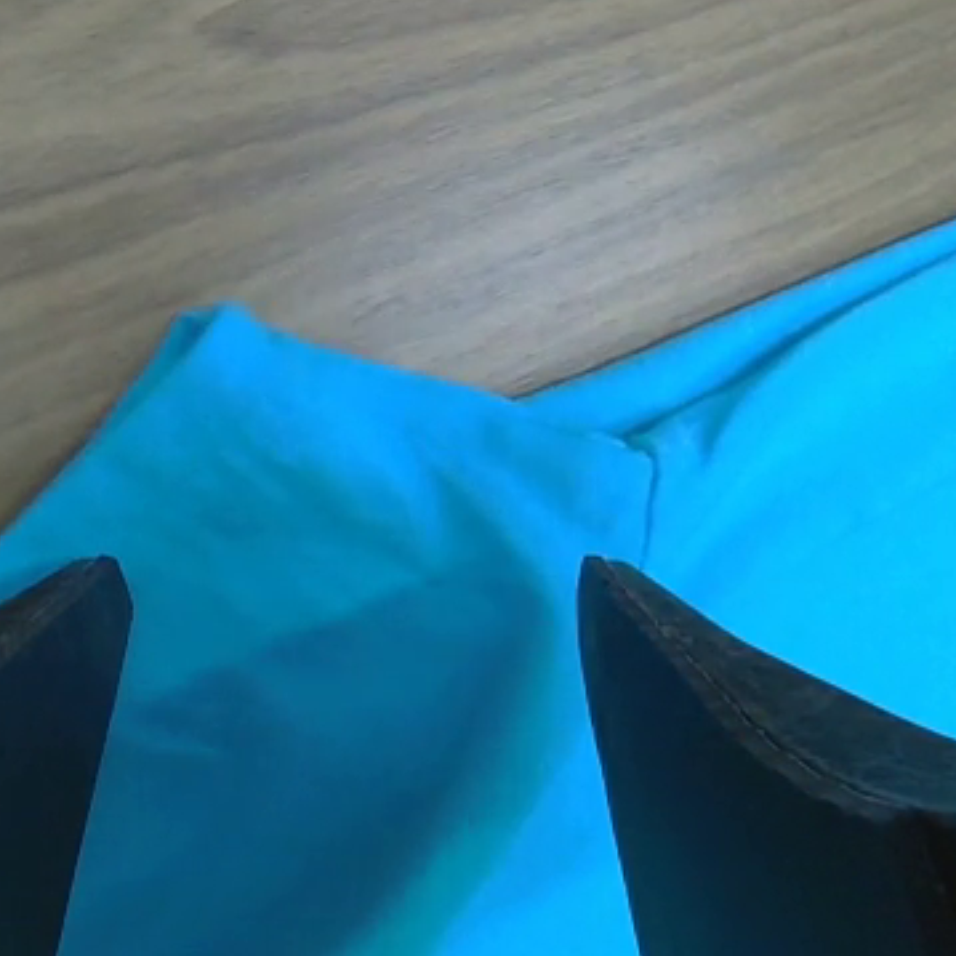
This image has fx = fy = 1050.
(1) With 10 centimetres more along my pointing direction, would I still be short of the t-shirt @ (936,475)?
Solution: no
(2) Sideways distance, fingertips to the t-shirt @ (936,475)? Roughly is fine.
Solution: 11 centimetres right.
